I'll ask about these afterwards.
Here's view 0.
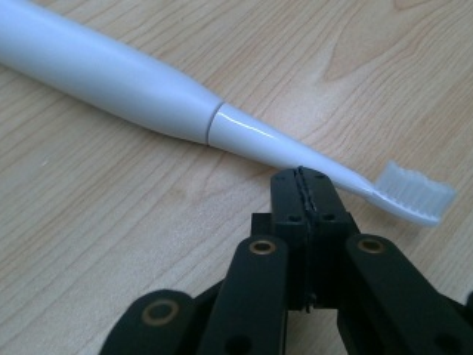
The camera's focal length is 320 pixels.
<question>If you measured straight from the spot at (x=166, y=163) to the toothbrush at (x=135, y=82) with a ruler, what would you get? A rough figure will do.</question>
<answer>~0.03 m</answer>
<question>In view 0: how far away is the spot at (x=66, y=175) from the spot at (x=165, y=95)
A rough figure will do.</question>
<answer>~0.05 m</answer>
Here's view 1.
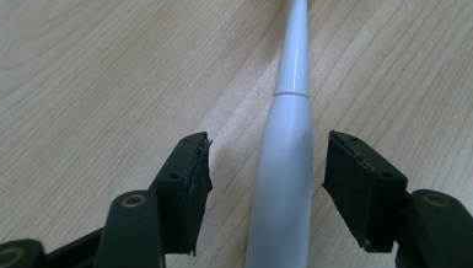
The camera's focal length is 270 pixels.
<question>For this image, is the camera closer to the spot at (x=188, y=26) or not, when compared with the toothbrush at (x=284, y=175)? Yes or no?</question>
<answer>no</answer>
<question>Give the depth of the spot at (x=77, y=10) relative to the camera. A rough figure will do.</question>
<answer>~0.15 m</answer>
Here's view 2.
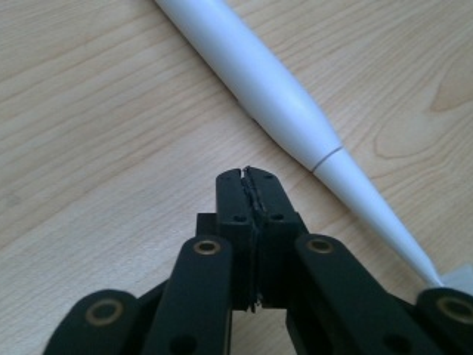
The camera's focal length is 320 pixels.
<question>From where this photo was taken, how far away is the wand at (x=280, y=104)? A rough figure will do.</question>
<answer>~0.14 m</answer>
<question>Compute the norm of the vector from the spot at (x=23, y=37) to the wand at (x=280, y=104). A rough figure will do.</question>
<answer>~0.14 m</answer>
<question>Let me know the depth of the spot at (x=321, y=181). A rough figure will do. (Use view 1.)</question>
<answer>~0.13 m</answer>
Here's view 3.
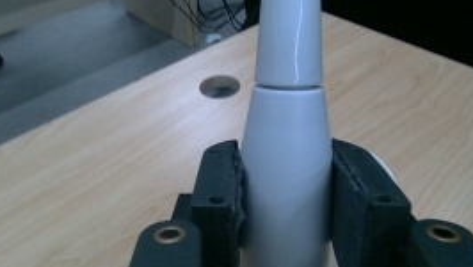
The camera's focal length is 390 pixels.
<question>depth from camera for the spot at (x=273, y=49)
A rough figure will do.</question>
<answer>~0.09 m</answer>
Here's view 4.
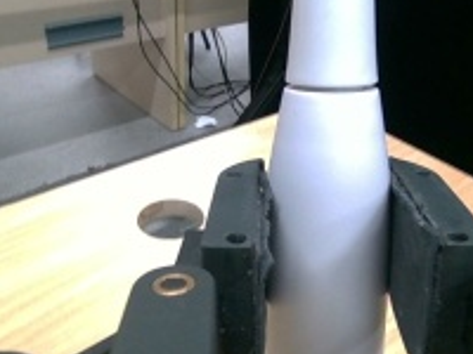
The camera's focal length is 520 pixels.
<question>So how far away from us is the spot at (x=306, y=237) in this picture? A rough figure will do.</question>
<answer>~0.09 m</answer>
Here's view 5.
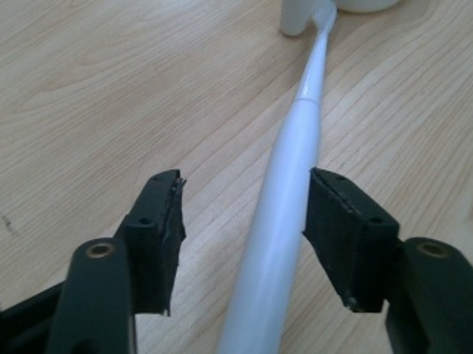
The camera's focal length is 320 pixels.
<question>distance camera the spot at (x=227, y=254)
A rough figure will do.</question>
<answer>~0.17 m</answer>
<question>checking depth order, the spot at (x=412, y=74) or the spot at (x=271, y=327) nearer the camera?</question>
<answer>the spot at (x=271, y=327)</answer>
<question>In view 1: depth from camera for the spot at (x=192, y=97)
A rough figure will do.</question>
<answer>~0.14 m</answer>
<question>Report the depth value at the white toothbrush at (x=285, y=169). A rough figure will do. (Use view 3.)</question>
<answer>~0.09 m</answer>
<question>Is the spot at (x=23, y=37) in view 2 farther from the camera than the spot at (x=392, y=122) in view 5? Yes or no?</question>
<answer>no</answer>
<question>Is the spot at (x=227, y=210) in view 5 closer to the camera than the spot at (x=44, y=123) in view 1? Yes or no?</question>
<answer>no</answer>
